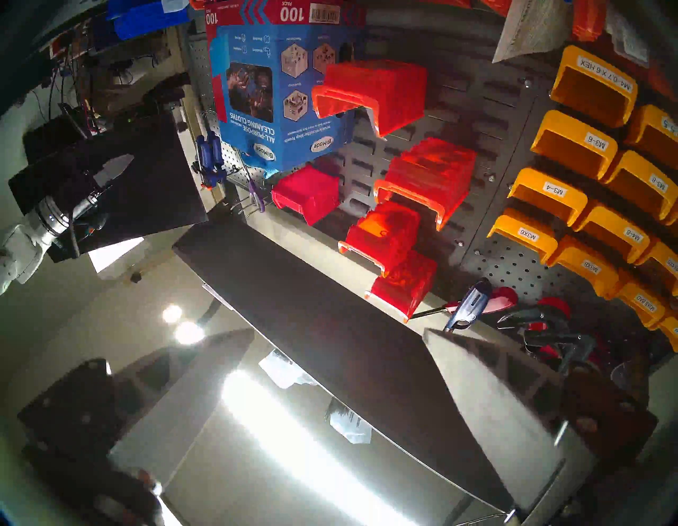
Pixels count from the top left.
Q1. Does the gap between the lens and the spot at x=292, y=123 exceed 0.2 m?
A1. Yep

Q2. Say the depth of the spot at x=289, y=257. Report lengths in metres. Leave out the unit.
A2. 0.979

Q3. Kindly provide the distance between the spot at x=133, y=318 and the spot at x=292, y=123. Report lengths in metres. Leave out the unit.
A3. 2.727

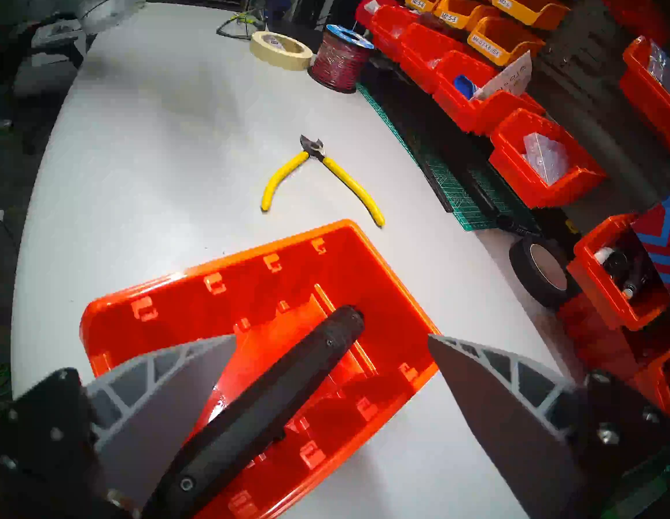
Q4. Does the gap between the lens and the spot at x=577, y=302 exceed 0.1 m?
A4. Yep

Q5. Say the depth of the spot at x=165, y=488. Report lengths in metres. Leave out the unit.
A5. 0.076

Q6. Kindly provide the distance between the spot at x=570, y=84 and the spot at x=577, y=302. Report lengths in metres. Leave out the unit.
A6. 0.334

